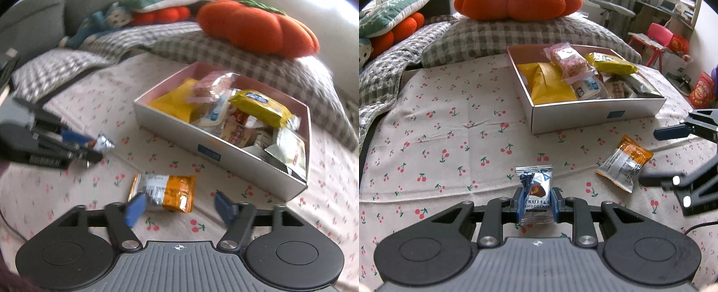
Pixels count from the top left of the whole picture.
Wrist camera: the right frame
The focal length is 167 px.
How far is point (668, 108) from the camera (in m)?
0.288
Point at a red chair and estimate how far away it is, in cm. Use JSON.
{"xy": [657, 38], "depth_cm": 102.0}
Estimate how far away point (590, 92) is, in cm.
22.4
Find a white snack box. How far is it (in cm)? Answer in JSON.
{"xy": [596, 114], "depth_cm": 20.7}
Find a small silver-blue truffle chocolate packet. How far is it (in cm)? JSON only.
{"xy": [535, 192], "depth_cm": 14.5}
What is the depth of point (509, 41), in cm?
32.3
